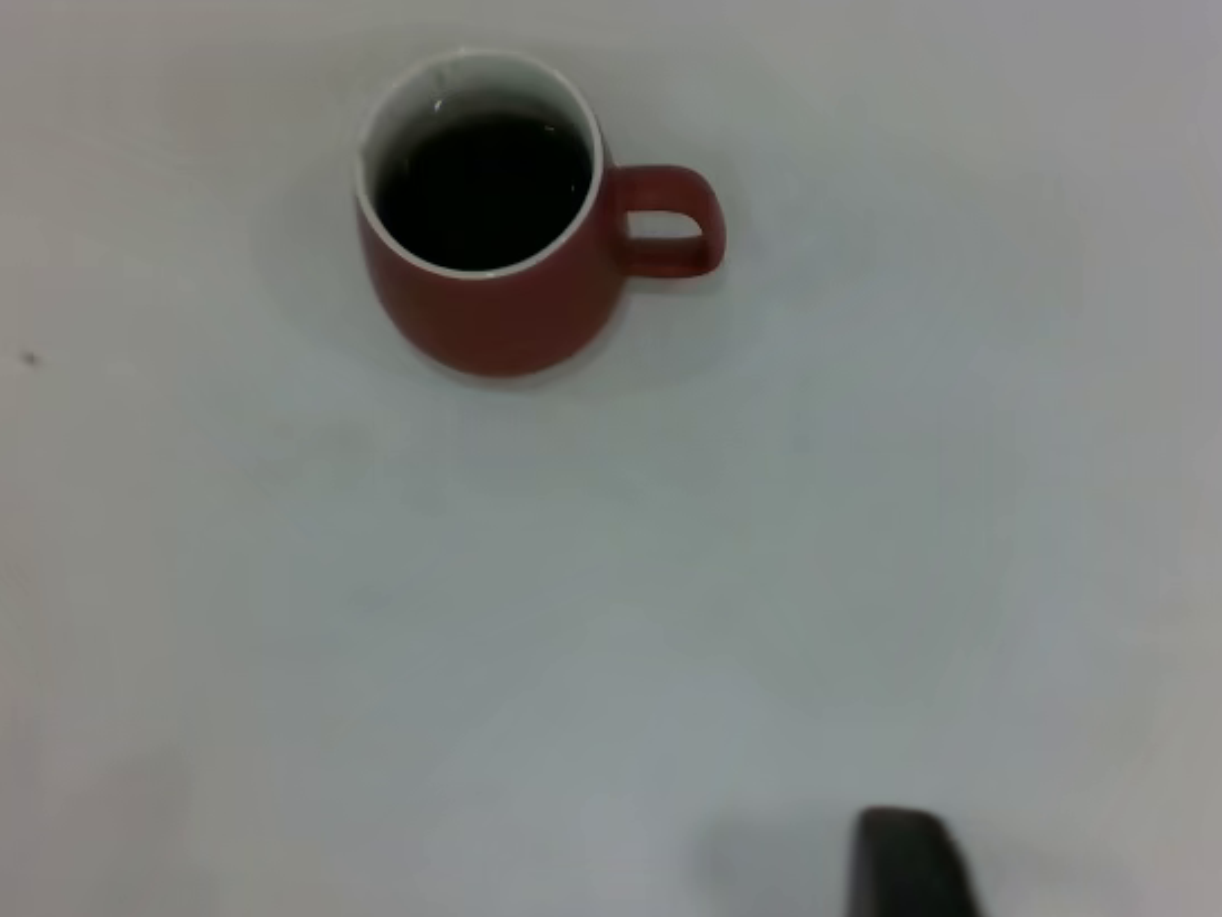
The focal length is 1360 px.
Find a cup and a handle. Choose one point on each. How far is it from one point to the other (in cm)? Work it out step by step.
Cup: at (521, 317), depth: about 45.6 cm
Handle: at (680, 191), depth: about 45.9 cm
Difference across the image: about 6.8 cm
Depth difference = 45.9 - 45.6 = 0.3 cm
Straight-line distance = sqrt(difference across the image^2 + depth difference^2) = sqrt(6.8^2 + 0.3^2) = 6.8 cm
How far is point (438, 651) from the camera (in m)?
0.49
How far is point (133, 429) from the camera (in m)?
0.51
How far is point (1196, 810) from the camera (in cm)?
47.2
